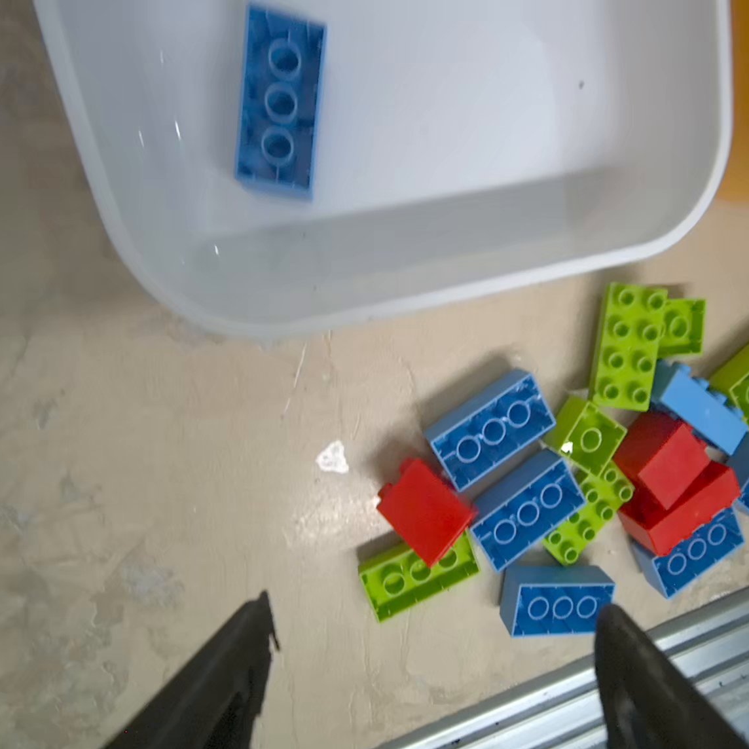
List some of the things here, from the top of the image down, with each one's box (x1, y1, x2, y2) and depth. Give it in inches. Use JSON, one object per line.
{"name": "white plastic bin", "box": [36, 0, 732, 338], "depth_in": 8.8}
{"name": "blue toy brick", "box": [235, 5, 326, 198], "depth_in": 7.2}
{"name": "green toy brick", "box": [590, 283, 670, 412], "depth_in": 9.5}
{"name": "blue toy brick", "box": [651, 360, 748, 455], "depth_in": 9.8}
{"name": "blue toy brick", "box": [424, 369, 556, 492], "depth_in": 9.4}
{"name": "green toy brick", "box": [544, 396, 627, 473], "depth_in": 9.7}
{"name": "red toy brick", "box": [612, 412, 710, 509], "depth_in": 9.8}
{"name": "blue toy brick", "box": [471, 450, 586, 572], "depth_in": 9.9}
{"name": "red toy brick", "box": [377, 458, 476, 566], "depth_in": 8.4}
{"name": "red toy brick", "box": [619, 462, 740, 557], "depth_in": 10.1}
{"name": "green toy brick", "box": [545, 463, 634, 566], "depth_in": 10.6}
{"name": "blue toy brick", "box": [632, 508, 744, 598], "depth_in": 11.0}
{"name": "green toy brick", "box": [359, 532, 479, 622], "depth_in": 9.8}
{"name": "blue toy brick", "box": [500, 566, 615, 637], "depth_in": 10.0}

